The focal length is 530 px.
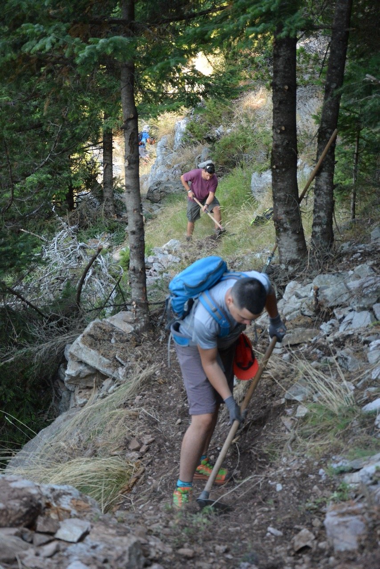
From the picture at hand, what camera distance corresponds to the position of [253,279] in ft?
10.9

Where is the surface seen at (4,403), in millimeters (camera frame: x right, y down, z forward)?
(-2706, 1744, 7734)

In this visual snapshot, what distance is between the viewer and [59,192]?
531 inches

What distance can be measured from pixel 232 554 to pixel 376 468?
972 millimetres

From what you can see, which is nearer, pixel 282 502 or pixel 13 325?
pixel 282 502

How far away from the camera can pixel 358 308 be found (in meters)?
5.23

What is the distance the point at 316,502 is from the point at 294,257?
3.72m

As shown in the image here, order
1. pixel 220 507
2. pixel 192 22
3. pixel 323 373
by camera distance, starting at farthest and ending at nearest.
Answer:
1. pixel 192 22
2. pixel 323 373
3. pixel 220 507

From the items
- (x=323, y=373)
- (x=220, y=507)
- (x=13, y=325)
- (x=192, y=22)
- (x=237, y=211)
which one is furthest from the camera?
(x=237, y=211)

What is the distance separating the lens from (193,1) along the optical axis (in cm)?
611

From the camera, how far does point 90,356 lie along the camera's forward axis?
21.7ft

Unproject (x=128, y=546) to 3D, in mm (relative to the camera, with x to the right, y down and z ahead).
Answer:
(-324, 1375, 2781)

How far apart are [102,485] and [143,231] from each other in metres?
3.20

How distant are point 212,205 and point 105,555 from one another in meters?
9.76

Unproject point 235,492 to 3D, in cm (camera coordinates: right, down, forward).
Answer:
(34, 155, 394)

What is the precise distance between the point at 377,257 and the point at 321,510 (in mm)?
3629

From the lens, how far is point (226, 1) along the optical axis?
5.64 meters

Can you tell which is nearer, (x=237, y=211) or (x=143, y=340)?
(x=143, y=340)

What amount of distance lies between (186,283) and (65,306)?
500 centimetres

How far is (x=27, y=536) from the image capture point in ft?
9.20

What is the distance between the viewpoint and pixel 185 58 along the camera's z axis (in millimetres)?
5156

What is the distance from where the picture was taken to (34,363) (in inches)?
293
